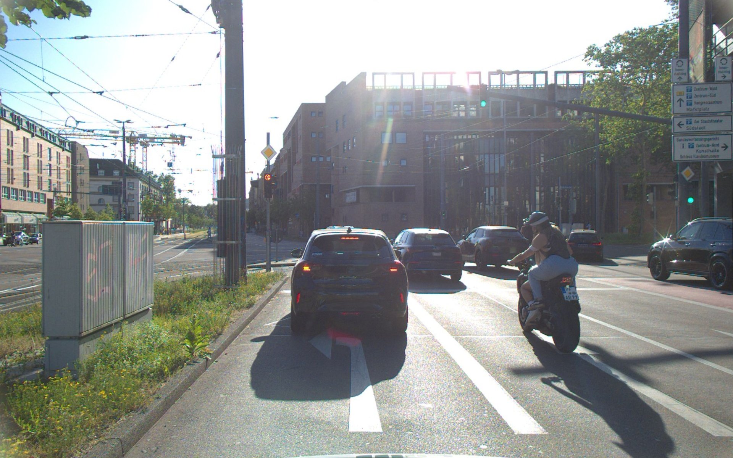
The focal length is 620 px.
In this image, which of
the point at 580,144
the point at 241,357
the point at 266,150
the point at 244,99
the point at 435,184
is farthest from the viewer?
the point at 435,184

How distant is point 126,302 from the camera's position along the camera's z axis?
7137 millimetres

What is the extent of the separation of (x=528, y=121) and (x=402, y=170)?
1696 centimetres

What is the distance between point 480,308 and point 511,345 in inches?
138

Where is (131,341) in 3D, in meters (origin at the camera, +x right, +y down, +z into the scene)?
(-2.74, 1.26, 7.02)

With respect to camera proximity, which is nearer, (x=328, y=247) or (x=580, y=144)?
(x=328, y=247)

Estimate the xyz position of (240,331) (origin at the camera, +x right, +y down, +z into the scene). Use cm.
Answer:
(-181, 139, 845)

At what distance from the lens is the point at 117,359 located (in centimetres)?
649

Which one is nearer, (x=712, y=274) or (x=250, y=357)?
(x=250, y=357)

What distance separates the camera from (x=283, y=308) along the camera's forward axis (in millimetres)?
11256

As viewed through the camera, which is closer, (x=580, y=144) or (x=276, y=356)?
(x=276, y=356)

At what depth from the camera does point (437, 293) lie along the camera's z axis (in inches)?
559

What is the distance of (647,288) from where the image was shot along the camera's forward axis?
15.6 meters

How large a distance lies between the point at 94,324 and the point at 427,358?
3595 mm

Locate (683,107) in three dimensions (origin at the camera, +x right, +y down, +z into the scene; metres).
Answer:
(12.08, -4.35, 23.95)

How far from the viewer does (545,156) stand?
246 feet

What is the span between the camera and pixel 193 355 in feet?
21.8

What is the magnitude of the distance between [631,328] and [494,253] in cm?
1123

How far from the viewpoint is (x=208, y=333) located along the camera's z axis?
320 inches

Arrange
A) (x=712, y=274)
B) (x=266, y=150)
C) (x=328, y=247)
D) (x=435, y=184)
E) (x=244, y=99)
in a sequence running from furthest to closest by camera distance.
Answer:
(x=435, y=184)
(x=266, y=150)
(x=712, y=274)
(x=244, y=99)
(x=328, y=247)

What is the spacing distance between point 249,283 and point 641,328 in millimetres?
8070

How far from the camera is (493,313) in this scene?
432 inches

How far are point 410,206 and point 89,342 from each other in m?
72.3
